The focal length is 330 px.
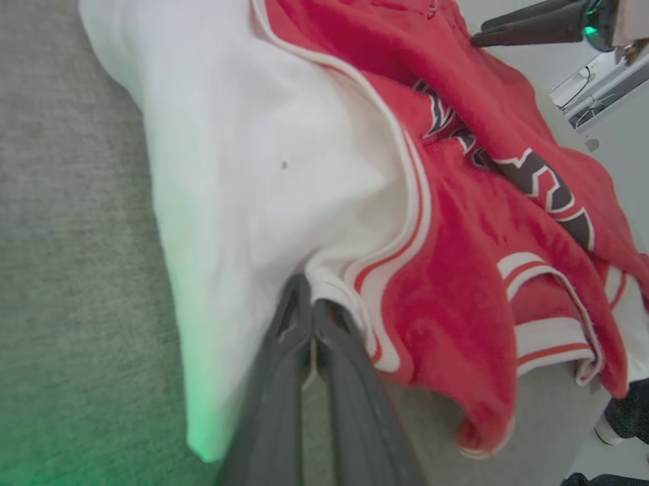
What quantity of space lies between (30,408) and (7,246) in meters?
0.034

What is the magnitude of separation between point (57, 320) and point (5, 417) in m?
0.020

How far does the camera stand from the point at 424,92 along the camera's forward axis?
0.517 feet

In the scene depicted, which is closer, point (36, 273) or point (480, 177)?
point (36, 273)

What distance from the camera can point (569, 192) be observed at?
20.1 centimetres

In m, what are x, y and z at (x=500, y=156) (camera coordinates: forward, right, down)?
(0.178, 0.094, -0.047)

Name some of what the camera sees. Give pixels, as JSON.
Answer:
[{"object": "garment", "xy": [462, 223]}]

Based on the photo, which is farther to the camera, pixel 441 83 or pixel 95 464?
pixel 441 83

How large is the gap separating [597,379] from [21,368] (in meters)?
0.275

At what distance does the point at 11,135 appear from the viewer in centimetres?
7.5

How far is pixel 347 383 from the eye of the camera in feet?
0.216

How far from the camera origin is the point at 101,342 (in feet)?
0.235

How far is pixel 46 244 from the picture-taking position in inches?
2.81

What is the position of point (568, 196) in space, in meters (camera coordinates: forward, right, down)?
(0.201, 0.147, -0.028)

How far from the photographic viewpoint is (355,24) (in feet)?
0.446

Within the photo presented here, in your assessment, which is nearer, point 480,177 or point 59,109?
point 59,109

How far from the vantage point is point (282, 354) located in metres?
0.071
